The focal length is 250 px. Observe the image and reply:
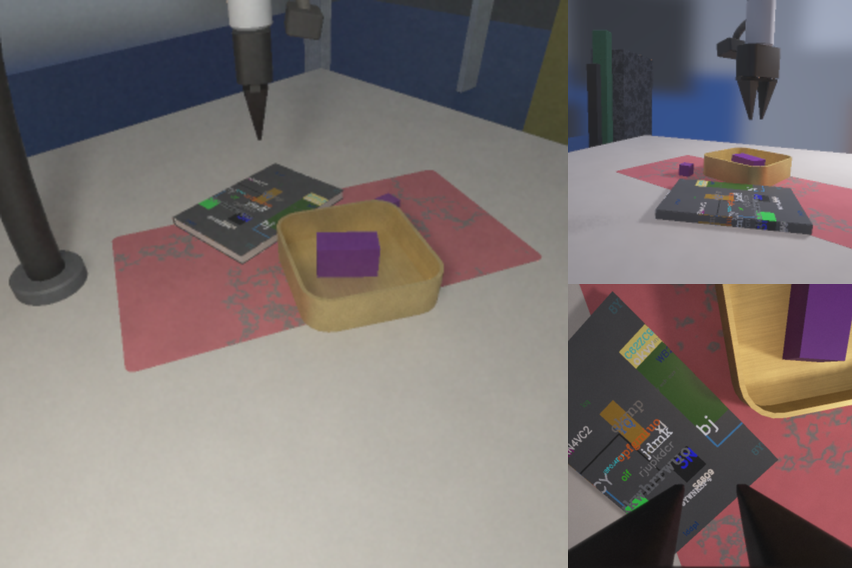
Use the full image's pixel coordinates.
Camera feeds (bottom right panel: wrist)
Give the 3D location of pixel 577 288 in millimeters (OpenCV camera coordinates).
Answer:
(-120, -124, 224)

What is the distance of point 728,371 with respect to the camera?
0.809 ft

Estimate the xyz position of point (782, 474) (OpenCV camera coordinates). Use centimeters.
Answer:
(7.7, 5.1, 27.3)

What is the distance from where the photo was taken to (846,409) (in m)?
0.261

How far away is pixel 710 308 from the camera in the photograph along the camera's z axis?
23.3cm

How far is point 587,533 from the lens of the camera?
277mm

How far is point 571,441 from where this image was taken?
9.42 inches

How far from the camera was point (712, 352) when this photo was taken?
24.2 cm

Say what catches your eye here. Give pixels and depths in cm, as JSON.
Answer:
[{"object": "book", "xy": [640, 420], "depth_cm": 23.8}, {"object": "block", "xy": [821, 309], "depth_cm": 19.6}]

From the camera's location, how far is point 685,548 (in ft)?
0.942

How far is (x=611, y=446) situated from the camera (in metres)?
0.242

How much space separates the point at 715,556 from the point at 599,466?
163mm
